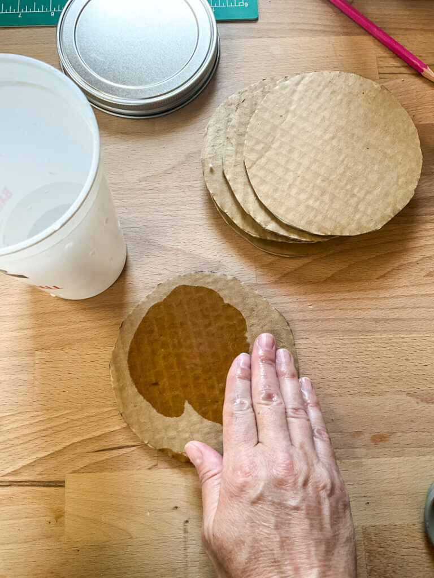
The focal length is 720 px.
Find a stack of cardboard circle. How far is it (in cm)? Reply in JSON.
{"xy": [309, 160], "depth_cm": 43.0}
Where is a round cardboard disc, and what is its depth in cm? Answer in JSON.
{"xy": [187, 357], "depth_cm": 41.9}
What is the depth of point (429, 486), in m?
0.407
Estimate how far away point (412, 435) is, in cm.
41.2
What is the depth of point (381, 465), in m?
0.408
